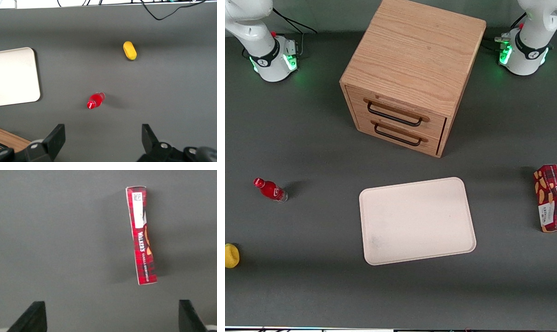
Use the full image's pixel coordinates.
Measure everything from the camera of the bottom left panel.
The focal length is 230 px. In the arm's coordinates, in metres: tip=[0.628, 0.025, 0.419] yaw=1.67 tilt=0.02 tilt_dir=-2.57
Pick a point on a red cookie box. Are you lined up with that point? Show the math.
Red cookie box: pixel (142, 236)
Where the gripper would land: (123, 225)
Gap right in the picture ≈ 0.041 m
Gap up in the picture ≈ -0.007 m
Picture right, in the arm's axes = (cos(yaw), sin(yaw)) = (cos(1.67), sin(1.67)) = (-0.099, 0.995)
Picture up, in the arm's axes = (-sin(yaw), cos(yaw)) = (-0.995, -0.099)
Move = gap right * picture right + gap up * picture up = 0.041 * (-0.099, 0.995) + (-0.007) * (-0.995, -0.099) = (0.003, 0.041) m
Goal = tip + move = (0.628, 0.025) + (0.003, 0.041) = (0.631, 0.066) m
Length of the move = sqrt(0.003^2 + 0.041^2) = 0.041 m
Lined up (within 0.02 m)? 0.041 >= 0.02, so no
